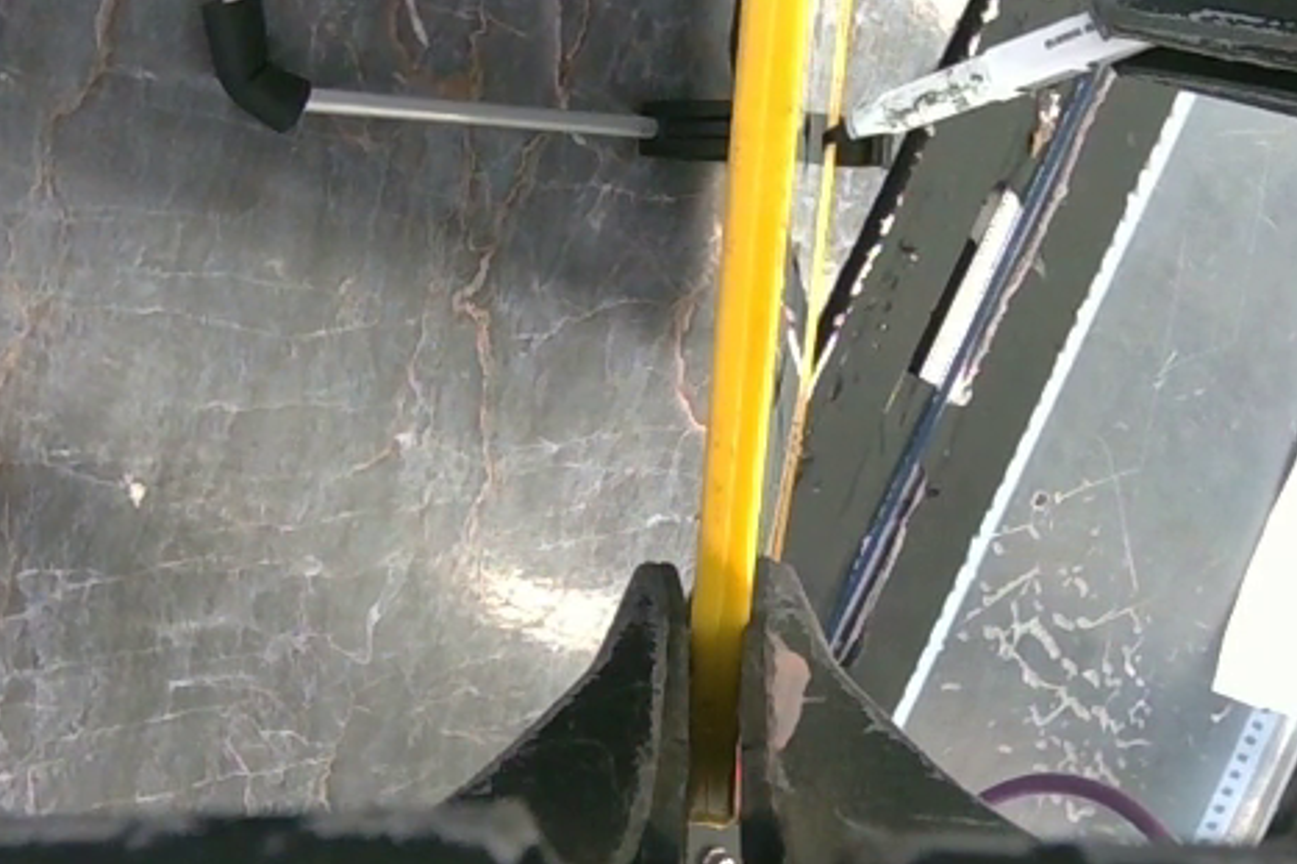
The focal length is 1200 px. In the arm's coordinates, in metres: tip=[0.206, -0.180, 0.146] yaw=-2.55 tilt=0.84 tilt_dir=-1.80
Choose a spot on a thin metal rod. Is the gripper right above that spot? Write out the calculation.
Thin metal rod: at (334, 104)
Spot straight below the gripper: (290, 353)
Gap right in the picture ~ 0.014 m
Gap up in the picture ~ 0.050 m
Picture right, in the arm's axes = (cos(yaw), sin(yaw)) = (cos(-2.55), sin(-2.55)) = (-0.830, -0.558)
Picture up, in the arm's axes = (-sin(yaw), cos(yaw)) = (0.558, -0.830)
Move = gap right * picture right + gap up * picture up = 0.014 * (-0.830, -0.558) + 0.050 * (0.558, -0.830) = (0.016, -0.049) m
New position = tip + move = (0.206, -0.180) + (0.016, -0.049) = (0.222, -0.229) m
Length of the move = sqrt(0.016**2 + (-0.049)**2) = 0.052 m
Lined up (within 0.02 m)? 0.052 >= 0.02, so no
